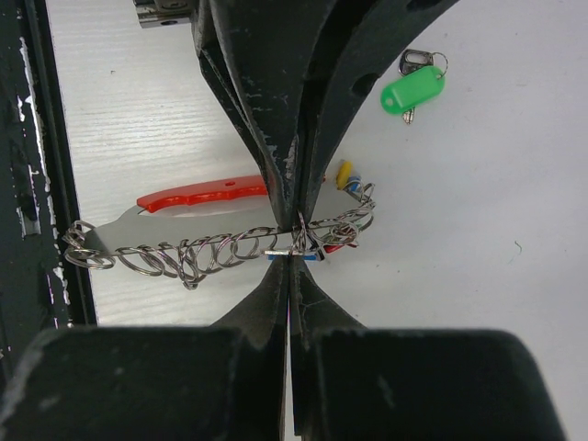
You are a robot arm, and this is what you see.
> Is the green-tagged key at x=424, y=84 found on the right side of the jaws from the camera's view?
yes
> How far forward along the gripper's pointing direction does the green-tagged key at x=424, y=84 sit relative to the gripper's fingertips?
Close to 149 millimetres.
